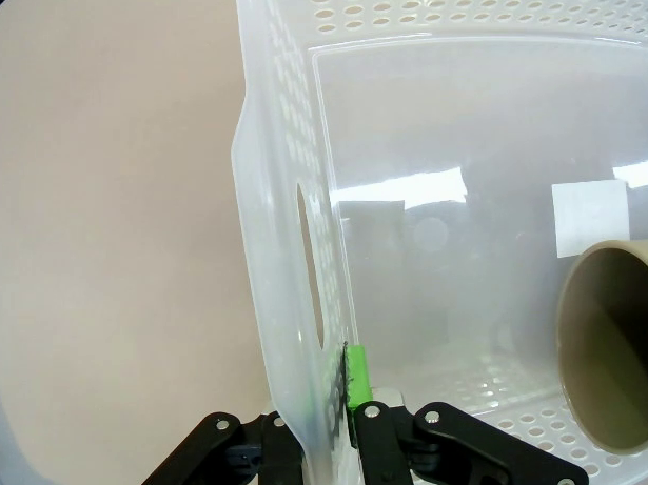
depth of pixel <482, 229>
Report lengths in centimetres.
18.0 cm
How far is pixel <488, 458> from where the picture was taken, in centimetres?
7.3 cm
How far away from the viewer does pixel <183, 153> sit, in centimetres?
22.4 cm
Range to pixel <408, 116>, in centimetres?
18.1 cm
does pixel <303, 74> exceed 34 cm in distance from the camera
no
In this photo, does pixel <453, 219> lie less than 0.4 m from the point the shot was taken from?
yes
